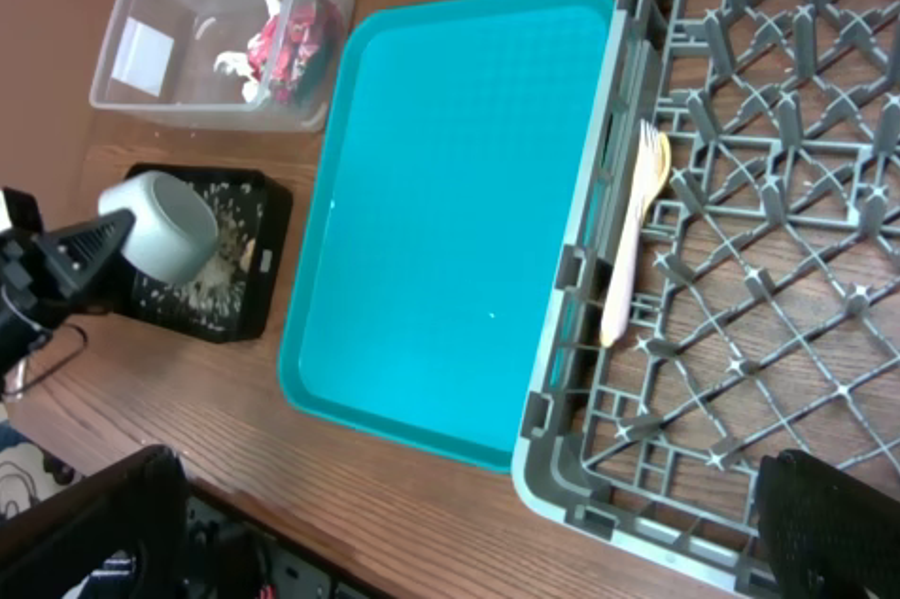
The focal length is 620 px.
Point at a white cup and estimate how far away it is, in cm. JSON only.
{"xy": [171, 240], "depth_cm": 57.1}
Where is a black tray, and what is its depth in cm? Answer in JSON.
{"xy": [218, 314], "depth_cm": 64.8}
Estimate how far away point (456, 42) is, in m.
0.595
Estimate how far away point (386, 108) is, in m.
0.624
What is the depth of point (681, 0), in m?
0.473
